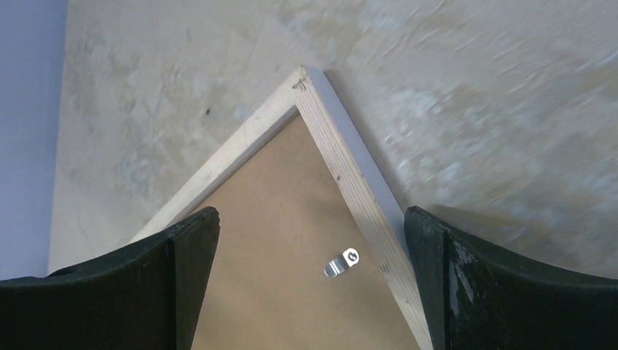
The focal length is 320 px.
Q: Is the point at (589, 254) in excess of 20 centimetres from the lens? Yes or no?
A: no
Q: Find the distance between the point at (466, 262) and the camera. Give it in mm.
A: 90 millimetres
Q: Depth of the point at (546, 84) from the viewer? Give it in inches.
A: 4.8 inches
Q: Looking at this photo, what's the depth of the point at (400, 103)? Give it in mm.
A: 157 millimetres
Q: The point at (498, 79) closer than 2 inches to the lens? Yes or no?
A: no
